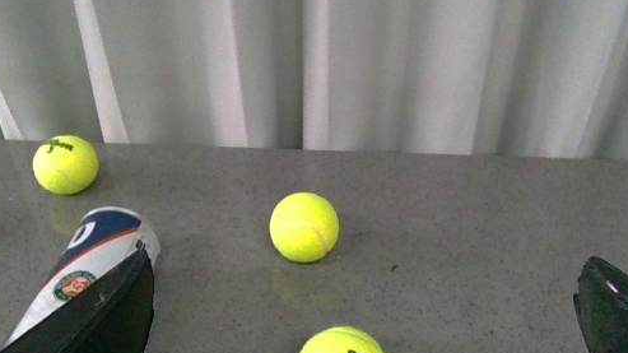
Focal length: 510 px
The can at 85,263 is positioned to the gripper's left.
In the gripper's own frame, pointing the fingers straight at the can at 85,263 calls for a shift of 189 mm to the left and 203 mm down.
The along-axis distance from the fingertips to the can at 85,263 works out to 223 mm.
